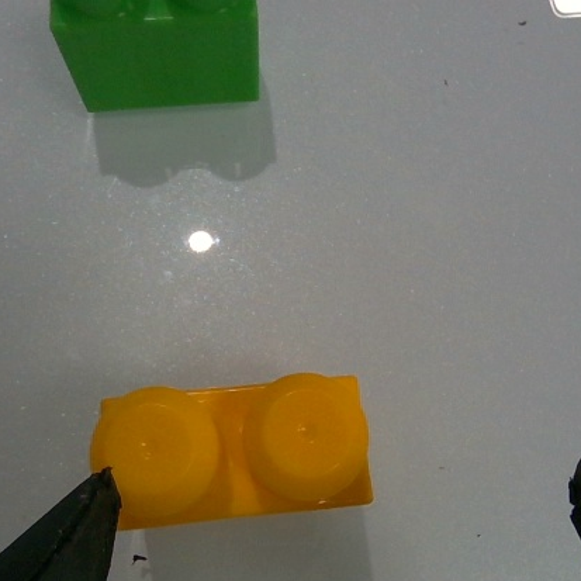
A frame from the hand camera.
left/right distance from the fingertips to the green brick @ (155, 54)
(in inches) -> left by 1.9 inches
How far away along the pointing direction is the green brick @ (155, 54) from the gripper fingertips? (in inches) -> approximately 5.0 inches
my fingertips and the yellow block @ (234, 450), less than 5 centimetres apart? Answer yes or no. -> yes
